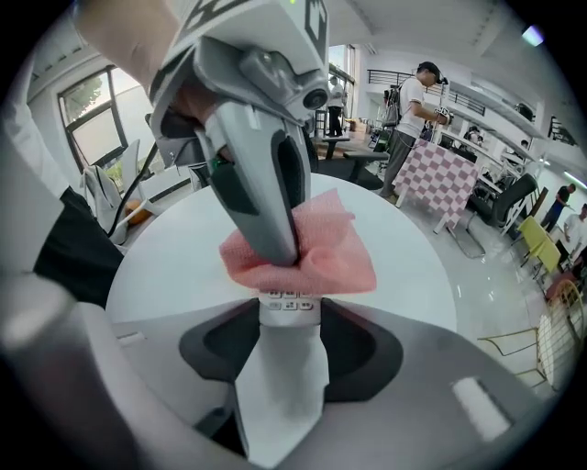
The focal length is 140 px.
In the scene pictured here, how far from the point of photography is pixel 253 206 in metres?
0.078

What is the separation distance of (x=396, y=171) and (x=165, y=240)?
5.496ft

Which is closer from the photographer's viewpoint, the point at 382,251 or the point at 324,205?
the point at 324,205

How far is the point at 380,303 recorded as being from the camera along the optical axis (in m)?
0.121

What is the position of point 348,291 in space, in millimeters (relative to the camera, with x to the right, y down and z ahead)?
(43, 44, 97)

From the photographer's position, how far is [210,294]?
13.8 cm

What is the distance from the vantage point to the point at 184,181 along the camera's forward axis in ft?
6.434

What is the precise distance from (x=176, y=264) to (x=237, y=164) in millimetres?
189

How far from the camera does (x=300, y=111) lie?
0.311 feet

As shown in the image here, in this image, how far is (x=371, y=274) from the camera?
0.319 ft

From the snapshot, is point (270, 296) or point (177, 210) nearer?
point (270, 296)

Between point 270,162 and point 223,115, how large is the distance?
0.037 metres

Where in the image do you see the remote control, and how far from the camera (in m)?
[291, 310], 0.073 m

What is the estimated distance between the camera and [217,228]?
0.699ft

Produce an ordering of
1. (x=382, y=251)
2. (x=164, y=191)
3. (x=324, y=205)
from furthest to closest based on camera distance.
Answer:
1. (x=164, y=191)
2. (x=382, y=251)
3. (x=324, y=205)

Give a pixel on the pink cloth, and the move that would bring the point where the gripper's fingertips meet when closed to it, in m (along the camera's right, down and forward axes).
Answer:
(320, 252), offset (0.029, -0.039, -0.005)

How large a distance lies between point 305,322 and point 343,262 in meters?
0.051

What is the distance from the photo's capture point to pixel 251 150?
64mm

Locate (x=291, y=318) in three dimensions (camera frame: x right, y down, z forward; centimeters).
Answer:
(0.0, 4.9, 7.2)
